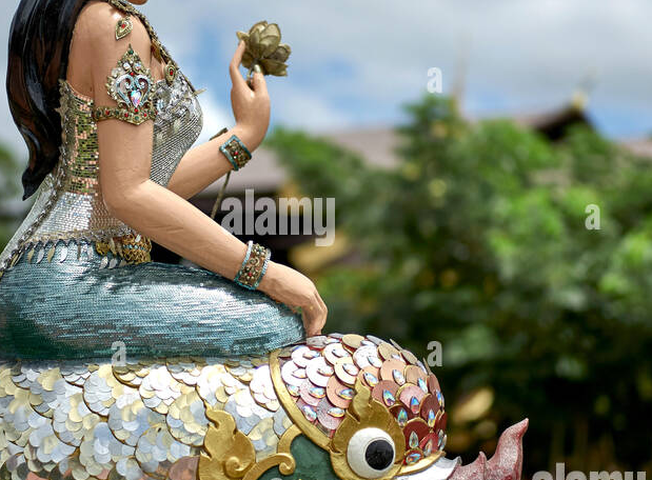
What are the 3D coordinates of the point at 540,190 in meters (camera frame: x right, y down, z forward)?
(1.80, -0.42, 10.79)

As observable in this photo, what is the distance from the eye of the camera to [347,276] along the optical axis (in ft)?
40.7

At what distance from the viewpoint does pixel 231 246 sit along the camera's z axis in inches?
148

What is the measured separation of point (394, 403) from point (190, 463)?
24.8 inches

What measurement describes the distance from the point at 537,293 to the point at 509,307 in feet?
0.90

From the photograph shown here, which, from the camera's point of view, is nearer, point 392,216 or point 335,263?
point 392,216

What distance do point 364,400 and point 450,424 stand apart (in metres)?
8.23

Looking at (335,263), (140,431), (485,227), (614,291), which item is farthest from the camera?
(335,263)

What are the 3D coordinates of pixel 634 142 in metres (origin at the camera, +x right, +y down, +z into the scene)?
(4.88, -1.54, 20.39)

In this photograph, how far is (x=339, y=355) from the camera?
375cm

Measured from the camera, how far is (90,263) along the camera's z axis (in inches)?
148

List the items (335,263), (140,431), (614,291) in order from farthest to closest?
(335,263)
(614,291)
(140,431)

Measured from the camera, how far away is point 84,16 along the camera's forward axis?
3.75 m

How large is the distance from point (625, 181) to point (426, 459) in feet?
24.7

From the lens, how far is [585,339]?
34.2 ft

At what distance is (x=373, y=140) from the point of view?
70.2 ft

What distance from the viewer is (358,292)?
1205cm

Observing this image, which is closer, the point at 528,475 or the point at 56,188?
the point at 56,188

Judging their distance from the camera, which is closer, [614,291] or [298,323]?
[298,323]

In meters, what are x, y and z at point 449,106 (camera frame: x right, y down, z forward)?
(1.14, -1.23, 11.89)

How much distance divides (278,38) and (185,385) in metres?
1.32

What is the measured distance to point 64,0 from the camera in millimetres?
3792

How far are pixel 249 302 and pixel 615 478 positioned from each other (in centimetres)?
831
